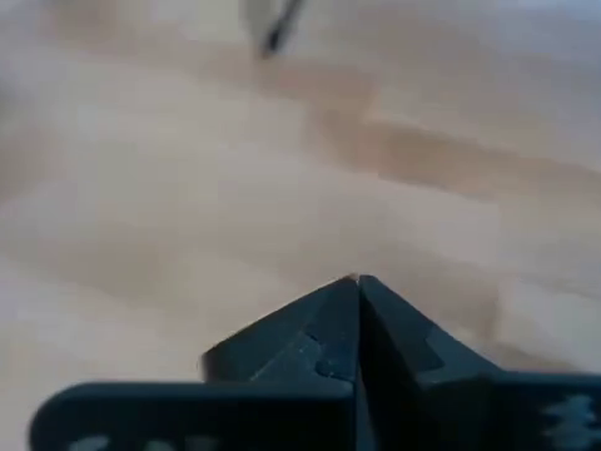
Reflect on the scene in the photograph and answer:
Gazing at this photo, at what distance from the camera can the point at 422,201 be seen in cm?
29.0

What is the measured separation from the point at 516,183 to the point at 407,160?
79 mm

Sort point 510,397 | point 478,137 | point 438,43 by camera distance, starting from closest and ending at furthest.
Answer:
point 510,397 < point 478,137 < point 438,43

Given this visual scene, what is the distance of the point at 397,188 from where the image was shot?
29.6cm

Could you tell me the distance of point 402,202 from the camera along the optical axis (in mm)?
292

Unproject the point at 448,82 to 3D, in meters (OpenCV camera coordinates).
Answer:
(0.119, -0.115, 0.321)

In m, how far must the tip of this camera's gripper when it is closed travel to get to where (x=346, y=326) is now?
0.034

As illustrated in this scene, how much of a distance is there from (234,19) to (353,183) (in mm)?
192

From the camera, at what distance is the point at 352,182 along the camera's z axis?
30.1cm

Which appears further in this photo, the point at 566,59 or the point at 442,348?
the point at 566,59

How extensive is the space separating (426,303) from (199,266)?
6.26 inches

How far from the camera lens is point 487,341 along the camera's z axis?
255 millimetres

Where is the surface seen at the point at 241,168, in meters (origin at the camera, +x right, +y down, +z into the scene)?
(-0.045, -0.044, 0.316)

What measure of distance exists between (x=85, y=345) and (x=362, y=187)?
0.222 metres

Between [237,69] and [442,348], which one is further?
[237,69]

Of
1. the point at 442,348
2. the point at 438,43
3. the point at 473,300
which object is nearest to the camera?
the point at 442,348

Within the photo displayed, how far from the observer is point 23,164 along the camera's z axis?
1.111 feet

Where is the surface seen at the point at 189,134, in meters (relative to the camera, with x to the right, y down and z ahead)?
(-0.088, -0.073, 0.331)

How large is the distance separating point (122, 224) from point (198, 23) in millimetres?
194

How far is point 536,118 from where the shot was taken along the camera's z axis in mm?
302

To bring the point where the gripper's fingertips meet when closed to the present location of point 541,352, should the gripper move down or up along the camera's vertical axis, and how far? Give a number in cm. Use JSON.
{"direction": "down", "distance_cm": 6.2}

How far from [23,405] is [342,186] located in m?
0.262

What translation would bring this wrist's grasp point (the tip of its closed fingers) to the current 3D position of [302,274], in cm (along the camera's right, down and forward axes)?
(-1.4, 1.6, 17.5)

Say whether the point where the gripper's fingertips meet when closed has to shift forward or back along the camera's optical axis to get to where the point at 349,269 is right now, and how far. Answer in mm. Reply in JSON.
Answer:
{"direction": "forward", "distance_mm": 172}

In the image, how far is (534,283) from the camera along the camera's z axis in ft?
0.862

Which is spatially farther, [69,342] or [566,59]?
[566,59]

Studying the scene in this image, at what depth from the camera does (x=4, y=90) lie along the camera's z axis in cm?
36.6
